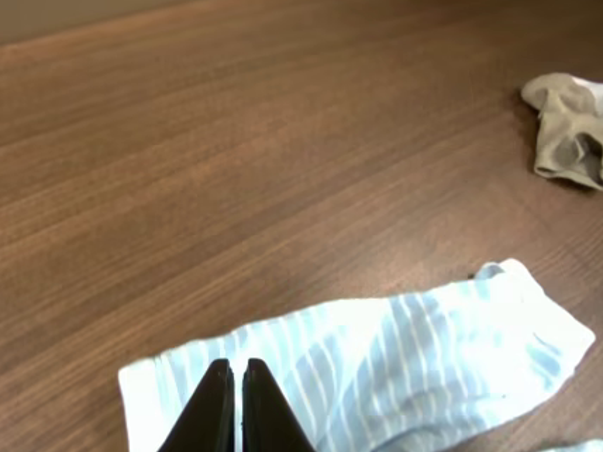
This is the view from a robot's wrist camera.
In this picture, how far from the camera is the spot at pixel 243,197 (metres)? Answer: 0.300 m.
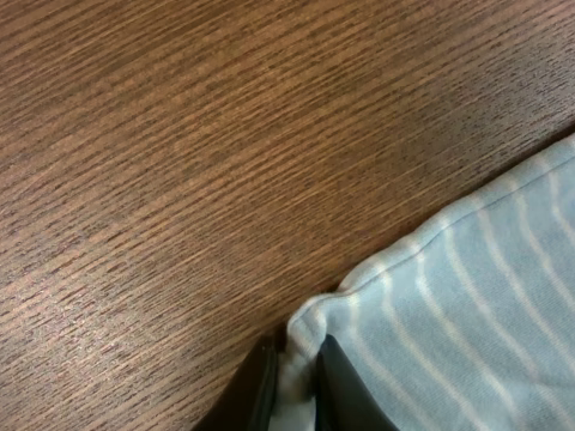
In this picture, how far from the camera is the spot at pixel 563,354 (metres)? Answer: 0.102 m.
